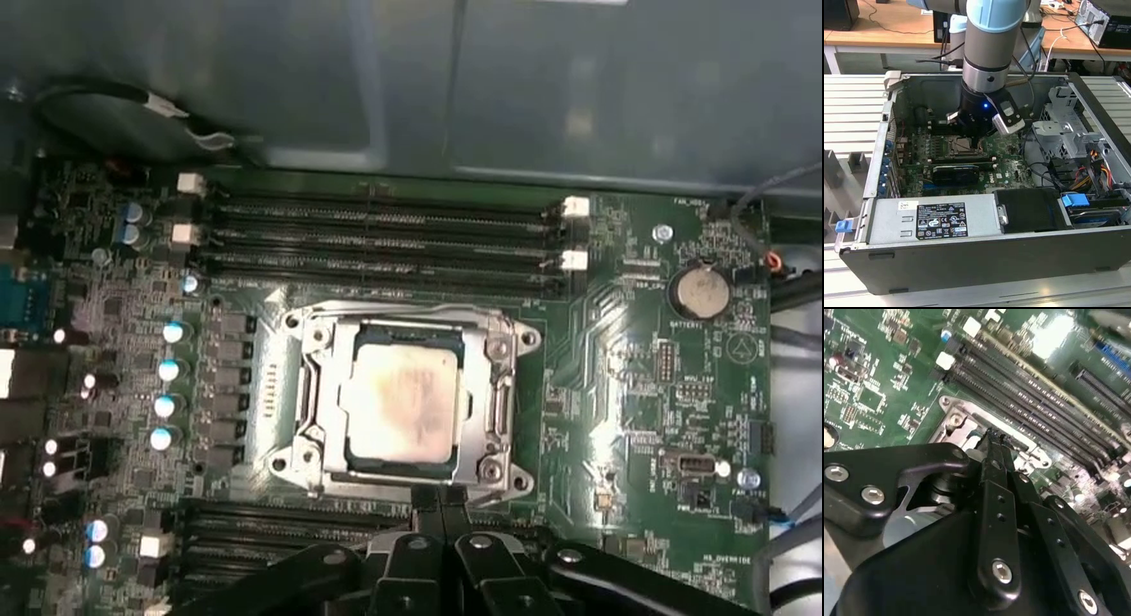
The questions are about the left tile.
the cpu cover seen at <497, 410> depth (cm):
19.3
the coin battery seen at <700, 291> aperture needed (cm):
2.2
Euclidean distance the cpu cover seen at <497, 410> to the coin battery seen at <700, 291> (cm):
9.1
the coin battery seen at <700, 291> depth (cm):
19.6
